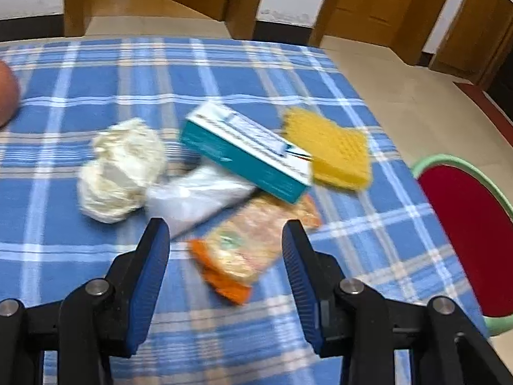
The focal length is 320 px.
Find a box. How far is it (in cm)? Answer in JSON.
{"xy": [217, 131], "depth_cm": 19.5}
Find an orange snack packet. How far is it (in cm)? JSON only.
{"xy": [246, 242], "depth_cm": 18.2}
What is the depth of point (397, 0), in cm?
183.3
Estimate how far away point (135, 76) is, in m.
0.308
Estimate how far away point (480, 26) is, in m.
1.816
